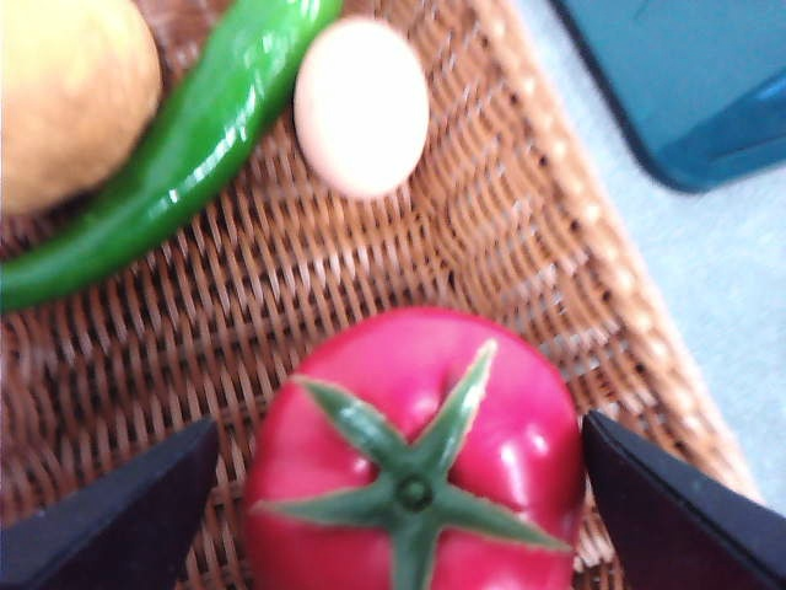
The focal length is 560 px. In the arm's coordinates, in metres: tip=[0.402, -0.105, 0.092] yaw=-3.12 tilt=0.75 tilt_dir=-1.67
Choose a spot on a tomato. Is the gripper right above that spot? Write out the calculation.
Tomato: at (418, 454)
Going straight down, the gripper lands at: (406, 429)
Error right in the picture: about 0.001 m
Error up in the picture: about -0.006 m
Picture right, in the arm's axes = (cos(yaw), sin(yaw)) = (cos(-3.12), sin(-3.12)) = (-1.000, -0.022)
Picture up, in the arm's axes = (-sin(yaw), cos(yaw)) = (0.022, -1.000)
Move = error right * picture right + error up * picture up = 0.001 * (-1.000, -0.022) + (-0.006) * (0.022, -1.000) = (-0.001, 0.006) m
New position = tip + move = (0.402, -0.105) + (-0.001, 0.006) = (0.401, -0.099) m
Length of the move = sqrt((-0.001)^2 + 0.006^2) = 0.006 m
Lined up (within 0.02 m)? 0.006 < 0.02, so yes
